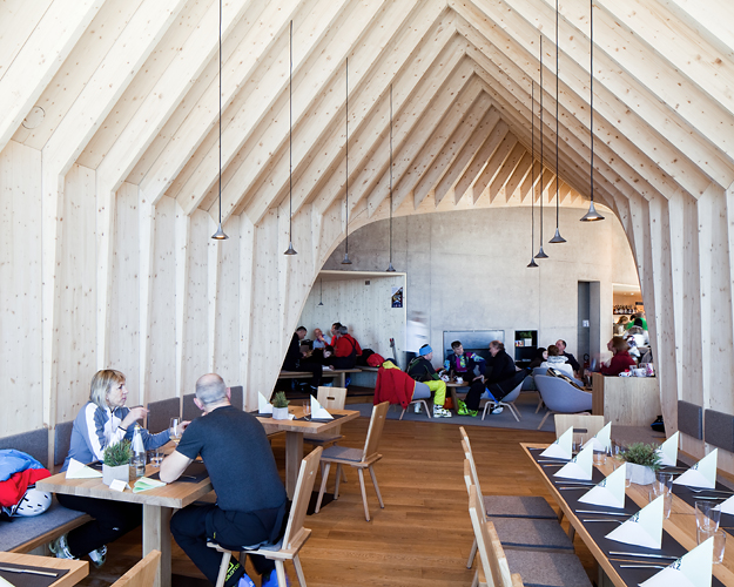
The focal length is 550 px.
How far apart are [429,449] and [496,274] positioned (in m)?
6.08

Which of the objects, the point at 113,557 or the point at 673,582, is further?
the point at 113,557

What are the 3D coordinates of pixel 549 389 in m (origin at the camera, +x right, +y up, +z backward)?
(2.82, -1.48, -8.48)

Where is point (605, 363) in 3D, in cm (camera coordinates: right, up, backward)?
(405, -119, -929)

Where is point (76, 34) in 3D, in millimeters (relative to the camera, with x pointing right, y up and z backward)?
(-1760, 1572, -3322)

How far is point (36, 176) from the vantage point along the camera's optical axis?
4.12 metres

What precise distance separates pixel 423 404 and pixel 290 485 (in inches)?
223

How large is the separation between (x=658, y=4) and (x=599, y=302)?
10.4 m

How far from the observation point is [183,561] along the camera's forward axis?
3.98m

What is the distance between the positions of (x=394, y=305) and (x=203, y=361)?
19.3 ft

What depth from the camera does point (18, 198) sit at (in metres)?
3.98

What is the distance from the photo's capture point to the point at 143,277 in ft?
17.3

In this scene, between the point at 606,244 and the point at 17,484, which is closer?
the point at 17,484

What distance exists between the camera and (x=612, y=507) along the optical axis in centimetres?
281

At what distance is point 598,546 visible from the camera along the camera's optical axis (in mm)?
2346

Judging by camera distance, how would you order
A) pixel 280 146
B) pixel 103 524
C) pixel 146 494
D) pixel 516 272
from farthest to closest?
1. pixel 516 272
2. pixel 280 146
3. pixel 103 524
4. pixel 146 494

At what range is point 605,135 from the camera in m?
5.81

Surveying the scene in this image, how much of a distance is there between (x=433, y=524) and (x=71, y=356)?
330 centimetres

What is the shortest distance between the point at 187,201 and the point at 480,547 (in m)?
4.76

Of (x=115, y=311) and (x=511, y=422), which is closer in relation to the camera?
(x=115, y=311)

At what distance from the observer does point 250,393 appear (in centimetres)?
720

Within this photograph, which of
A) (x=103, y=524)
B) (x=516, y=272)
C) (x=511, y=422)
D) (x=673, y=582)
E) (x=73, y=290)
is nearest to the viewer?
(x=673, y=582)

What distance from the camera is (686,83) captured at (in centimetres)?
433
